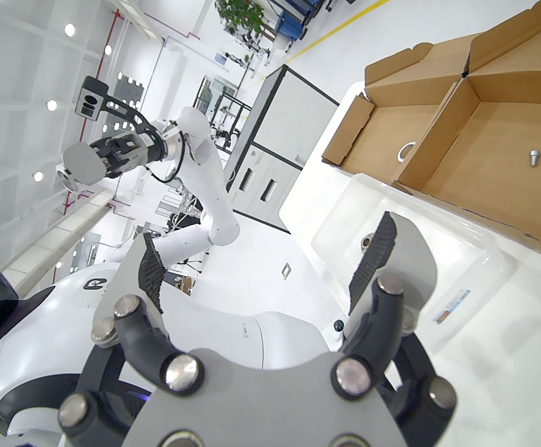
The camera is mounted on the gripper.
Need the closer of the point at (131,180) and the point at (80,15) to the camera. point at (80,15)
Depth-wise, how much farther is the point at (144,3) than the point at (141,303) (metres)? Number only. 4.21
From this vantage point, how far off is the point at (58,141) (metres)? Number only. 4.52
